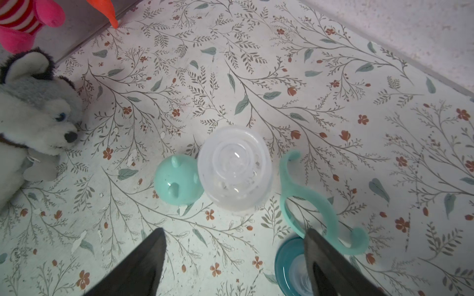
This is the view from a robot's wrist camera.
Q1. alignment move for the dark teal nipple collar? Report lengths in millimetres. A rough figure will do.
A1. Shift 63 mm right and 114 mm down.

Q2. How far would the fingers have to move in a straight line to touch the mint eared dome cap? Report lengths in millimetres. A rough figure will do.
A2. Distance is 130 mm.

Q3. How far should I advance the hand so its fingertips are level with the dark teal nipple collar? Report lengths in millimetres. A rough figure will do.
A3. 53 mm more.

